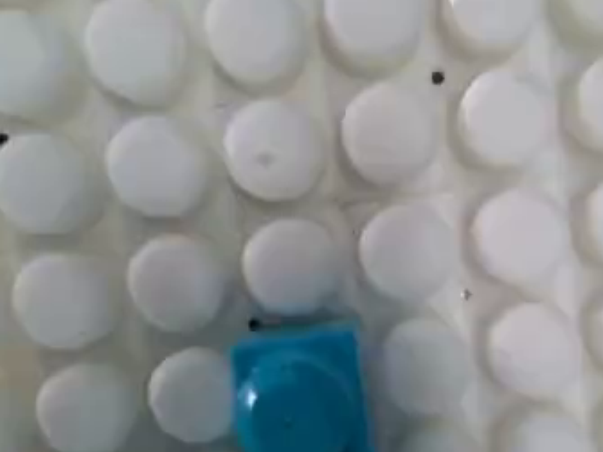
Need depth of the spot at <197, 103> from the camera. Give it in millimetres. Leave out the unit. 200
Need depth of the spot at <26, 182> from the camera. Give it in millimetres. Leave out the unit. 198
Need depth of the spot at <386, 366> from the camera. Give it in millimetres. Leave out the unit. 187
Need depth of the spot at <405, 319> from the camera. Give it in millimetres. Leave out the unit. 190
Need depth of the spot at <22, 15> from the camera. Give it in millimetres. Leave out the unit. 200
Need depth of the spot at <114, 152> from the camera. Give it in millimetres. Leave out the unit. 195
